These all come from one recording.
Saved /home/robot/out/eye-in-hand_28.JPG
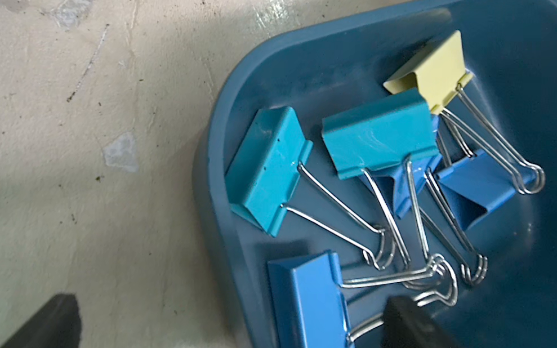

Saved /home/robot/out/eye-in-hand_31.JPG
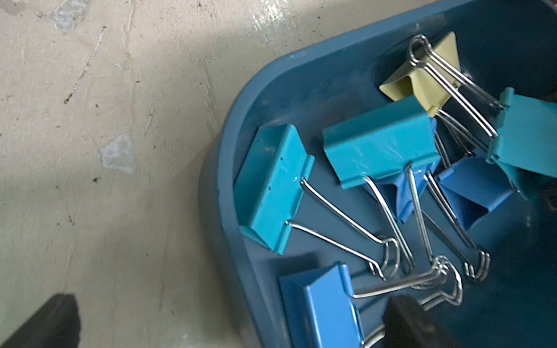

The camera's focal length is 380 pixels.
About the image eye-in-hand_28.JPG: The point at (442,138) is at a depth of 24.8 centimeters.
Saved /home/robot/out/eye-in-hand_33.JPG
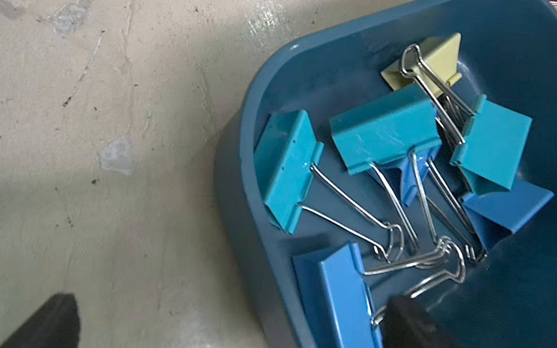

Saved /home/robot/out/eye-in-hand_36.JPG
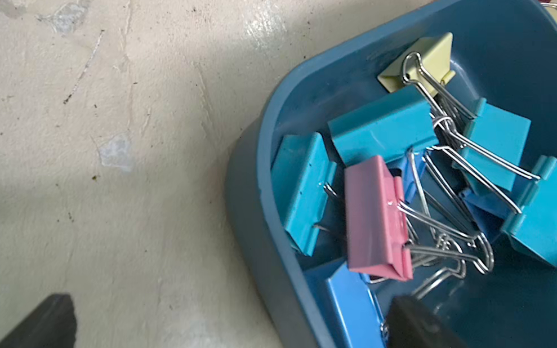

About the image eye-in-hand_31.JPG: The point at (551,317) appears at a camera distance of 22.5 centimeters.
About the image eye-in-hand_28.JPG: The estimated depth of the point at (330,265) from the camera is 19.0 centimeters.
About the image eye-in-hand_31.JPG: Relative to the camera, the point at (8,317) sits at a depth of 14.2 centimeters.
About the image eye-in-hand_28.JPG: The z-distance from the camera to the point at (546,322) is 22.5 centimeters.
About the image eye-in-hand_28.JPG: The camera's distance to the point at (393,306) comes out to 10.1 centimeters.
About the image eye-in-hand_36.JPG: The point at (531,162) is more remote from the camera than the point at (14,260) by 14.5 centimeters.
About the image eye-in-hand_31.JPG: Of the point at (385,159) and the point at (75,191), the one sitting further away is the point at (385,159).
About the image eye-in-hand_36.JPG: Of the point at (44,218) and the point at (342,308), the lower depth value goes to the point at (44,218).
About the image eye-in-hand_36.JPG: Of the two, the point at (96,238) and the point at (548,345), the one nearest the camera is the point at (96,238).
